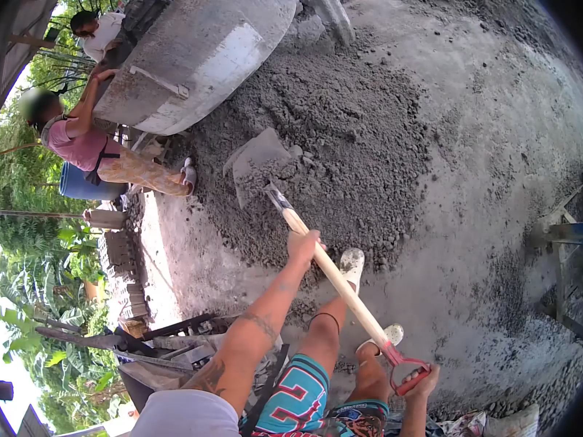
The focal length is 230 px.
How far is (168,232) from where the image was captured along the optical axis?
6.673 ft

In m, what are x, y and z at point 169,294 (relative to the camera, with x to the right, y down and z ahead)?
(-1.274, 0.788, 2.015)

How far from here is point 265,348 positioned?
393 mm

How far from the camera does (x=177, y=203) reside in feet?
6.277

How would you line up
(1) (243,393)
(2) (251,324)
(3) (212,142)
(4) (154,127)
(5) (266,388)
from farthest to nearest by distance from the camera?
1. (3) (212,142)
2. (4) (154,127)
3. (5) (266,388)
4. (2) (251,324)
5. (1) (243,393)

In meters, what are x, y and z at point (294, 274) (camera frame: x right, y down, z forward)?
(0.009, 0.130, 0.515)

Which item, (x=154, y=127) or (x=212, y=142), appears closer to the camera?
(x=154, y=127)

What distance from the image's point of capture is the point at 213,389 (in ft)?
0.711

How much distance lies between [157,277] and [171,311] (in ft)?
1.388

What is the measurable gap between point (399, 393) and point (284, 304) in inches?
17.15

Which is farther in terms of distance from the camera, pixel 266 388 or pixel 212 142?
pixel 212 142

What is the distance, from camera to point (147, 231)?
2.316m

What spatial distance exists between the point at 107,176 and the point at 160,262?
130.6cm

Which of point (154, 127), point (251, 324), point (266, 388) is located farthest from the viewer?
point (154, 127)

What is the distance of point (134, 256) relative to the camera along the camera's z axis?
2.438m

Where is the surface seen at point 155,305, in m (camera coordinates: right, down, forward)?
(-1.620, 1.041, 2.189)

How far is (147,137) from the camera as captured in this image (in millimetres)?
1364

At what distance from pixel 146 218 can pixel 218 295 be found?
1.516 m

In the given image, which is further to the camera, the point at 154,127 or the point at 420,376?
the point at 154,127

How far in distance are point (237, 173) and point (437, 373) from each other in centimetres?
88.0

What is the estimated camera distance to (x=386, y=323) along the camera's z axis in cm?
109.5

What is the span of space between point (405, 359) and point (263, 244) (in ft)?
3.293

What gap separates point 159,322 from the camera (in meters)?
2.171
